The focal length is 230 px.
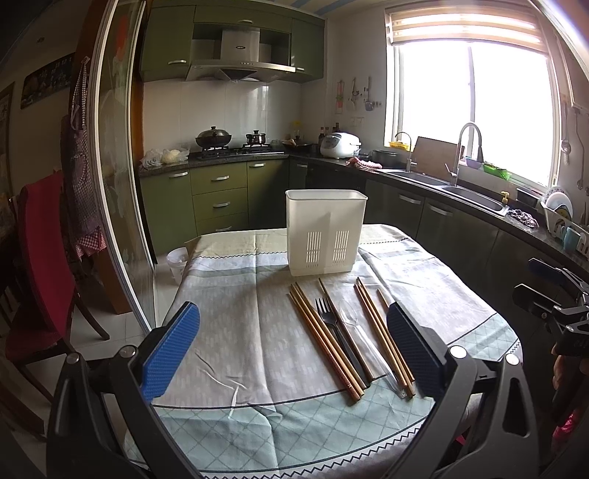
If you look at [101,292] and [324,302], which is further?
[101,292]

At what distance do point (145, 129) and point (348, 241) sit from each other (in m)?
2.145

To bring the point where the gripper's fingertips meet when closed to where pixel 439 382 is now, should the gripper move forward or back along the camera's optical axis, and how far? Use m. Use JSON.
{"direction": "back", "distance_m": 0.075}

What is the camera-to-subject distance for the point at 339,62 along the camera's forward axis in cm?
170.9

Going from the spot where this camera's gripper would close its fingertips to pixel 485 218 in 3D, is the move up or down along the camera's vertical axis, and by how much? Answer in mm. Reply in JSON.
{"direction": "up", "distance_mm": 131}

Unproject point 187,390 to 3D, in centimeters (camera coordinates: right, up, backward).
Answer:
(-12.9, -18.3, -21.1)

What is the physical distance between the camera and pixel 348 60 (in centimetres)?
161.9

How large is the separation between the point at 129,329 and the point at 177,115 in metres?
1.845

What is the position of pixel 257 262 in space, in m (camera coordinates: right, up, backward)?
(-0.074, -0.045, -0.483)

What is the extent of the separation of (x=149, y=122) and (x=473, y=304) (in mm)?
2439

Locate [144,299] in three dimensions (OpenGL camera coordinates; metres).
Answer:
(-0.770, -0.299, -0.971)

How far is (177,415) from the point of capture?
17.6cm

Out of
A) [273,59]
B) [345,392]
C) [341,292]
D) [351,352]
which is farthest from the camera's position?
[273,59]

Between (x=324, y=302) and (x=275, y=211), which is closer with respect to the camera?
(x=324, y=302)

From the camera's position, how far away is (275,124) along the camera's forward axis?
2256mm

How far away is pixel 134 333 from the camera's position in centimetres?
103.3

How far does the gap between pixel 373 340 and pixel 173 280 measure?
5.265ft

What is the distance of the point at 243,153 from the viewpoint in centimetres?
180.7

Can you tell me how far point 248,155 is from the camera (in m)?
1.748

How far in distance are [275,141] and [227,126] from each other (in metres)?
0.558

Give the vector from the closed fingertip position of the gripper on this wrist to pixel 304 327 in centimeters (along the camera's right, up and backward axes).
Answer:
(1.9, -9.4, -19.5)

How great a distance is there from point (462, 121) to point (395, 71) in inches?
28.96

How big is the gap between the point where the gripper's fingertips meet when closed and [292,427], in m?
0.173

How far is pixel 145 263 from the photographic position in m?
1.295

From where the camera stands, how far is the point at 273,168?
6.149 ft

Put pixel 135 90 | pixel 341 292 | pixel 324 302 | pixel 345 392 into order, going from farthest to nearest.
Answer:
pixel 135 90, pixel 341 292, pixel 324 302, pixel 345 392

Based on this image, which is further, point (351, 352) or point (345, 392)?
point (351, 352)
